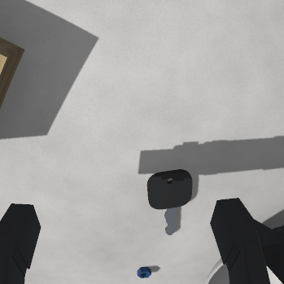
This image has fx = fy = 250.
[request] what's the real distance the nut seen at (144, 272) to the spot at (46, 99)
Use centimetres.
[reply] 14.6 centimetres
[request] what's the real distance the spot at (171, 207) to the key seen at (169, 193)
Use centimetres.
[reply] 1.1 centimetres
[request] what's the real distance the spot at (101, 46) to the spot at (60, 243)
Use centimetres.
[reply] 13.3 centimetres
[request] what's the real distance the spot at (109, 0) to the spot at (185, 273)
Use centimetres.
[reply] 20.5 centimetres
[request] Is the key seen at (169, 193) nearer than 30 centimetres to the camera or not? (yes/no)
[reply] yes
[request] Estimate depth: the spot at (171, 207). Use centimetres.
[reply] 15.2 centimetres
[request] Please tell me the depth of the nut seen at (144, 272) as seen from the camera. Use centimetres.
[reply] 18.0 centimetres
